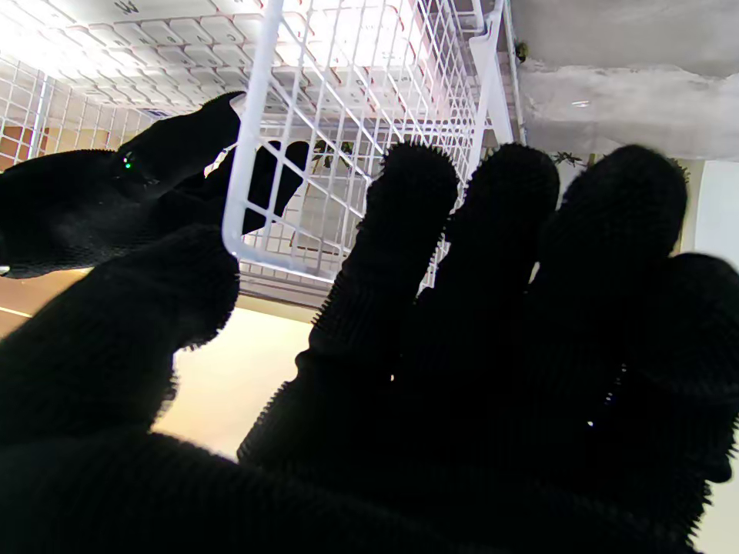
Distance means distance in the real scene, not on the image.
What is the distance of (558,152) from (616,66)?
0.15 m

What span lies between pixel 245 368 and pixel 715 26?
0.54m

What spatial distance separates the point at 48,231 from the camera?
0.615ft

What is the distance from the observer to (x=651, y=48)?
0.745 ft

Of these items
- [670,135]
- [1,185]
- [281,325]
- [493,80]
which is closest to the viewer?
[1,185]

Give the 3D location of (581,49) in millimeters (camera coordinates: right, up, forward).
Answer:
(124, 133, 242)

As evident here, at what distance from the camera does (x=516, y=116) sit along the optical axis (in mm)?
338

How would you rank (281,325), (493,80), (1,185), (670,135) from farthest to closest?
(281,325) → (670,135) → (493,80) → (1,185)

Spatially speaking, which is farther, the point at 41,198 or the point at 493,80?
the point at 493,80

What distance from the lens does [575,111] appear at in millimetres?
310

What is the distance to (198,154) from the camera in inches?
7.61

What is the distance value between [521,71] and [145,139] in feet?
0.75

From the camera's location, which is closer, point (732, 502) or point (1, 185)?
point (1, 185)

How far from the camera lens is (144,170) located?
0.18 meters

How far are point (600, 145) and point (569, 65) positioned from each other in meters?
0.12

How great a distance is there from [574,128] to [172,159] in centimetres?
30.2

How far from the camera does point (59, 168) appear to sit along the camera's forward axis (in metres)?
0.18

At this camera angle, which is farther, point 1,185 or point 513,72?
point 513,72

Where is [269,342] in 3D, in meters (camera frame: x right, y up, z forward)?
(-0.129, -0.084, 0.547)

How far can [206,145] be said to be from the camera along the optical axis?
194mm

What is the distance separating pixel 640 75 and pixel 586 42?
48 millimetres

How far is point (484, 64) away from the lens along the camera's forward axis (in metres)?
0.22

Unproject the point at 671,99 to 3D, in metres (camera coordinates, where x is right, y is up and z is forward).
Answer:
(0.200, 0.117, 0.270)
